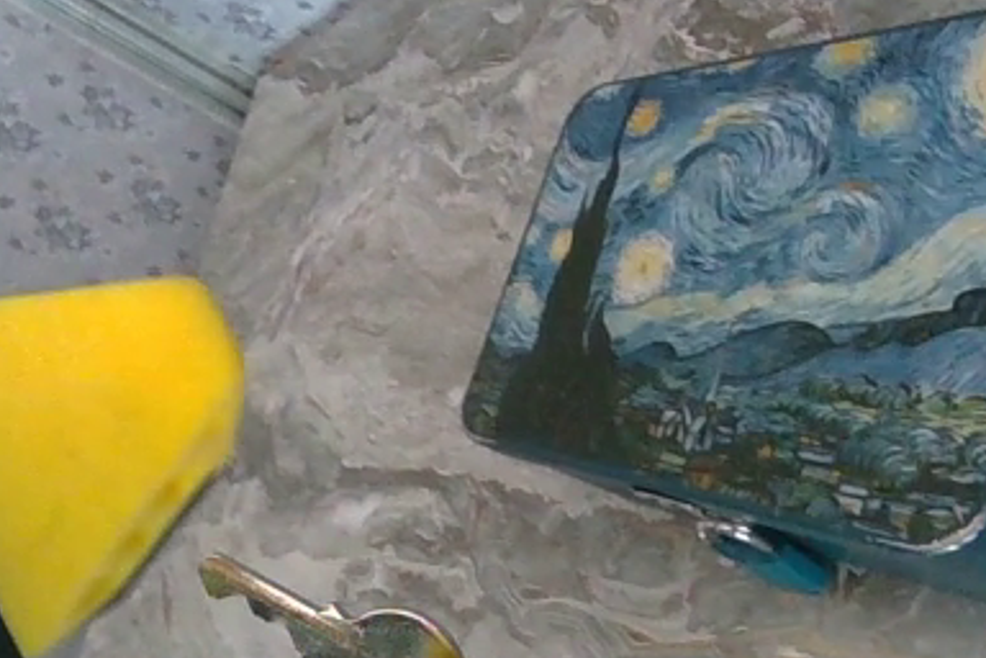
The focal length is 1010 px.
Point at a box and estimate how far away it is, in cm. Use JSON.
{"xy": [848, 299], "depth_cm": 23.3}
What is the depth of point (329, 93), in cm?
72.0
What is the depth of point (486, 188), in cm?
51.3
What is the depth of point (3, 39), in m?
0.782
